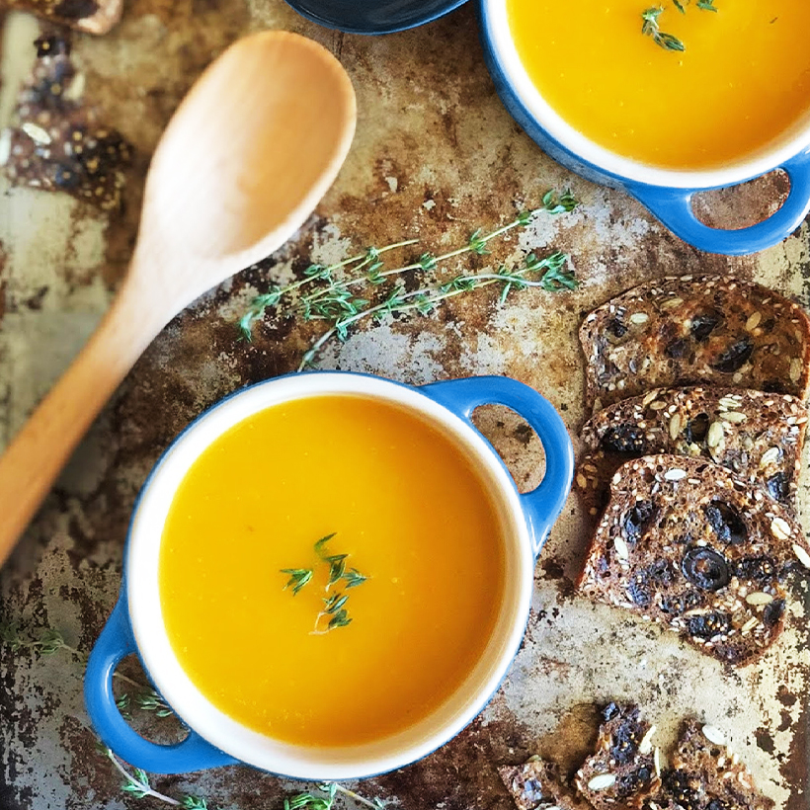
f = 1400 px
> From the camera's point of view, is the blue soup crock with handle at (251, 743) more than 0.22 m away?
yes
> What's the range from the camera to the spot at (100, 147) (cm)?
38.9 cm
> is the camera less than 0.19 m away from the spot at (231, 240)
no
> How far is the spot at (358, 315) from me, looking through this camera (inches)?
15.2 in
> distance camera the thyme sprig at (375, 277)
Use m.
0.387 m
